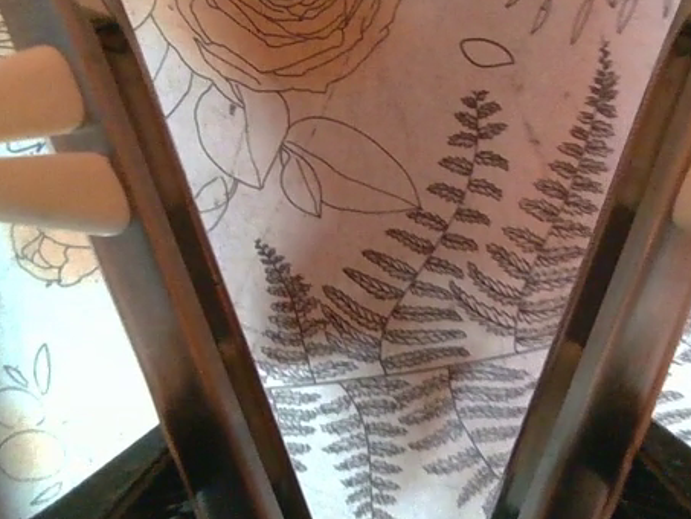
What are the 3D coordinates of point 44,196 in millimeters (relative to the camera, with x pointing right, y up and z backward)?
(-29, 6, -60)

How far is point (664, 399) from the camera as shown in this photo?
0.375 feet

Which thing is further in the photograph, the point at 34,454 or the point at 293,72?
the point at 34,454

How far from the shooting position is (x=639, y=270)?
64mm

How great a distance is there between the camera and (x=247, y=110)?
0.318 ft

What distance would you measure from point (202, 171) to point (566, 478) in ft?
0.23

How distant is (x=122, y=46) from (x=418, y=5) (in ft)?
0.15

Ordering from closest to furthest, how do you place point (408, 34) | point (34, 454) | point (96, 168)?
point (96, 168), point (408, 34), point (34, 454)

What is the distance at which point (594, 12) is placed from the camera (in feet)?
0.30

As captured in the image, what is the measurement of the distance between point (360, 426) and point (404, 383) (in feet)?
0.04

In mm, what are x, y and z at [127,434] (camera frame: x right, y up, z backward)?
(-40, -32, -115)

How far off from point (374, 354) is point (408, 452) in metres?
0.02

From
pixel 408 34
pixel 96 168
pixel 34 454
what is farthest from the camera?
pixel 34 454

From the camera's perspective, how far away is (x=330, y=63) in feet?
0.31

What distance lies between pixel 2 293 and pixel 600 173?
10.5 centimetres

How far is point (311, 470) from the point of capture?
0.387ft

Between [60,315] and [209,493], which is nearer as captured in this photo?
[209,493]

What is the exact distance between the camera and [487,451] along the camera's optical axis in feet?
0.39

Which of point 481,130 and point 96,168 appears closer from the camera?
point 96,168

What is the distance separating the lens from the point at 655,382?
0.07 meters

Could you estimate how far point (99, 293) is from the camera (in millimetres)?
106

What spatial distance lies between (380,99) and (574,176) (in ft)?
0.12

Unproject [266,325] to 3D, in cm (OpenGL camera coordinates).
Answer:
(-1.4, -1.2, -10.9)
